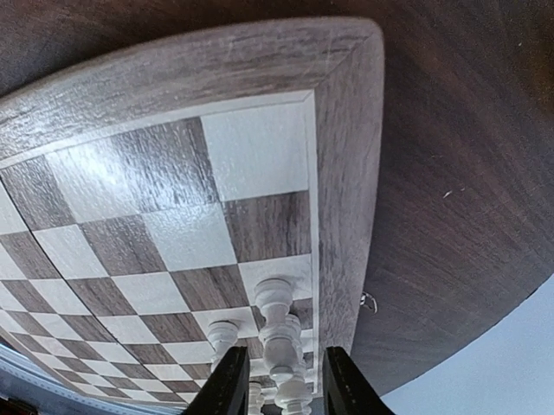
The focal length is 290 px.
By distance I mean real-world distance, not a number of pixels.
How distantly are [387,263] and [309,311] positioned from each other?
0.187 ft

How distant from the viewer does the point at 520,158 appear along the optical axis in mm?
129

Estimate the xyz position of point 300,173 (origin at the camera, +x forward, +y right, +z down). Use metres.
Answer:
(0.094, 0.006, -0.010)

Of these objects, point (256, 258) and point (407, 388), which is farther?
point (407, 388)

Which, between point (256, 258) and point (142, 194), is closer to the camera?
point (142, 194)

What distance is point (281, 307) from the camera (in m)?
0.122

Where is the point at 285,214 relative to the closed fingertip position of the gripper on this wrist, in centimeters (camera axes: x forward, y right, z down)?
(1.1, 0.0, -5.1)

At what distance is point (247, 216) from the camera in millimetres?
102

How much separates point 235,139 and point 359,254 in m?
0.071

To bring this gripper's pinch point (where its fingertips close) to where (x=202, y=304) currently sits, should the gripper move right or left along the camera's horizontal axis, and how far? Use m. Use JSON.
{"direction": "left", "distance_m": 0.038}

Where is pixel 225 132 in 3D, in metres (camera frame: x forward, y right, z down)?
(0.083, -0.016, -0.021)

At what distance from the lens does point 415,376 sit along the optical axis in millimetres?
320

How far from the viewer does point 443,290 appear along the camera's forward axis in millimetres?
194

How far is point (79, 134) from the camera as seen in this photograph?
7.6cm

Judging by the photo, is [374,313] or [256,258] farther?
[374,313]

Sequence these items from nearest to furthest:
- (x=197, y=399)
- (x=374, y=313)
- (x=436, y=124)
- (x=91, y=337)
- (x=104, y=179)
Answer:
1. (x=197, y=399)
2. (x=104, y=179)
3. (x=436, y=124)
4. (x=91, y=337)
5. (x=374, y=313)

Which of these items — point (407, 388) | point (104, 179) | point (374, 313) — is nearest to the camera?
point (104, 179)

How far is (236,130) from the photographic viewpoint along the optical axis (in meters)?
0.083

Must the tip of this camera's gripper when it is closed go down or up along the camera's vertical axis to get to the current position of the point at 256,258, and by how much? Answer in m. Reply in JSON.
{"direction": "up", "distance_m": 0.034}

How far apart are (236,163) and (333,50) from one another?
0.145 feet

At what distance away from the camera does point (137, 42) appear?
84mm

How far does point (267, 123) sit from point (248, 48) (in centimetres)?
2.2

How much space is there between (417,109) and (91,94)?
12.0 cm

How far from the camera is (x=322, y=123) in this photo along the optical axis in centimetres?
8.5

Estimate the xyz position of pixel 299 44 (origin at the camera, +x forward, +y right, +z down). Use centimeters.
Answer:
(7.0, 0.5, -4.3)

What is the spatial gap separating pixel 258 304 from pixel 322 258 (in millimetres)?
36

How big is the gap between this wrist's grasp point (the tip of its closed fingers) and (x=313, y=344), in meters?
0.079
